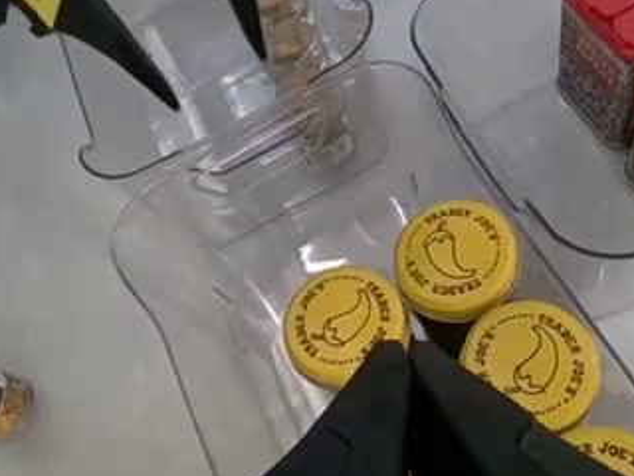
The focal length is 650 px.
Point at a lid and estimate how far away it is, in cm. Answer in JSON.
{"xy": [454, 244], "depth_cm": 26.0}
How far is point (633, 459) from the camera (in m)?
0.213
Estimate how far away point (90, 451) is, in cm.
38.0
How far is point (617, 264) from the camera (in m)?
0.354
